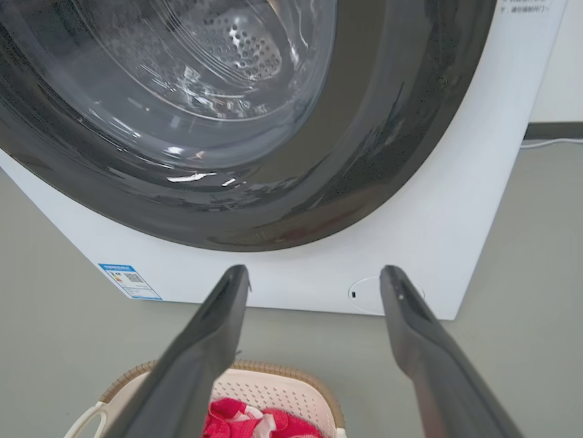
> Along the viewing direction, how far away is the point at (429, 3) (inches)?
Roughly 7.3in from the viewpoint.
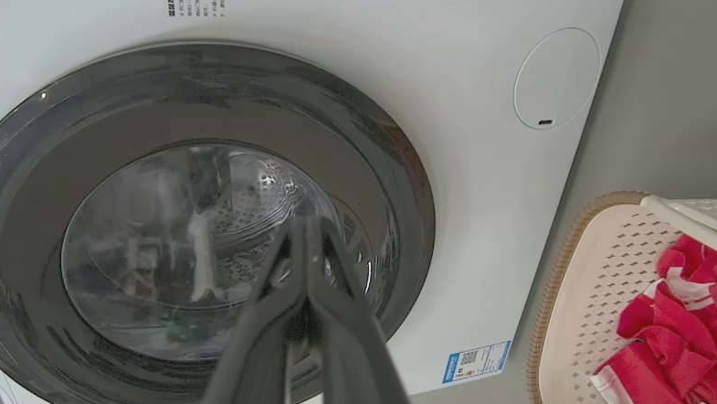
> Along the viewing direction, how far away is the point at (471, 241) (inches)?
Roughly 22.5in from the viewpoint.
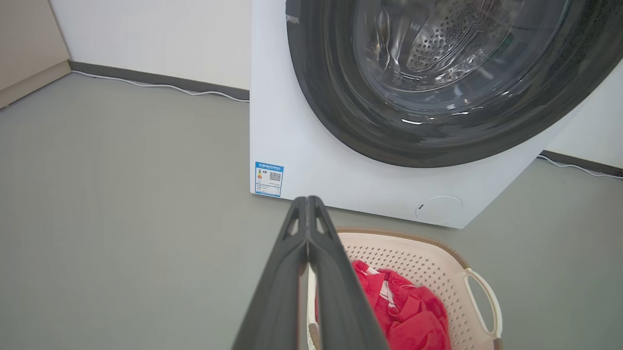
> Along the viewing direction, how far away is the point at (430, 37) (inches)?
Roughly 14.7in from the viewpoint.
